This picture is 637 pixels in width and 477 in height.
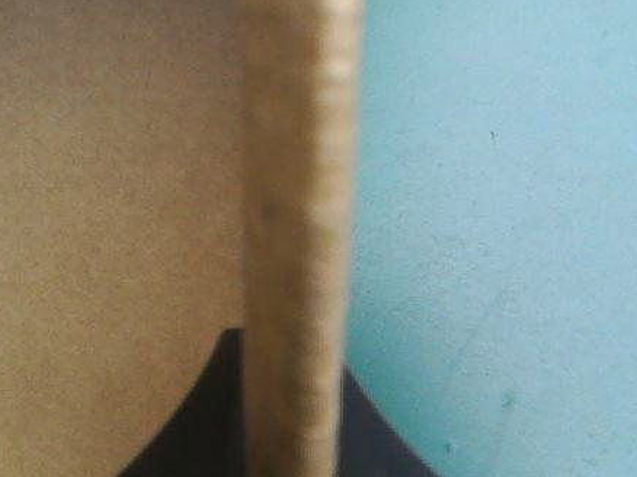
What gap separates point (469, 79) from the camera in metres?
0.42

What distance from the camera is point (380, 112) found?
0.43m

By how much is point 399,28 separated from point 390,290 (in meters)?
0.16

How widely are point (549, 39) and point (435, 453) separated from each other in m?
0.24

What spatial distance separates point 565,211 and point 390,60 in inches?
5.25

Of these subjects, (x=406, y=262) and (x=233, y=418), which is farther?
(x=406, y=262)

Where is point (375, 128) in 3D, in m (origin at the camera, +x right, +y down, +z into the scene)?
(0.034, -0.065, 0.425)

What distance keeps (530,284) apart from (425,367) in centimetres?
7.0

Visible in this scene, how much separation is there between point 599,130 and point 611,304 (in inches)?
3.78

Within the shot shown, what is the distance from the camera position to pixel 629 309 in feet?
1.25

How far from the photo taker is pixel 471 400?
38.0 cm

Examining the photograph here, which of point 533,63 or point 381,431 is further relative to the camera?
point 533,63

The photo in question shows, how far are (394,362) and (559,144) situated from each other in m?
0.15

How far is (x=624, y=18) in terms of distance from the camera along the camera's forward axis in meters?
0.42

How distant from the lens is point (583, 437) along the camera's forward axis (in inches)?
14.53

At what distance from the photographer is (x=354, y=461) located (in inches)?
3.21

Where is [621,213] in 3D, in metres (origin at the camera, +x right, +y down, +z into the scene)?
(0.159, -0.014, 0.393)

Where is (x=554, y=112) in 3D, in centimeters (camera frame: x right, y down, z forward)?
(13.2, -7.1, 41.2)

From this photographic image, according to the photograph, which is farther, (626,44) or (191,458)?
(626,44)

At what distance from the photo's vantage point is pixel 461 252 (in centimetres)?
39.9

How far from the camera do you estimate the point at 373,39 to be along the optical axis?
0.44m
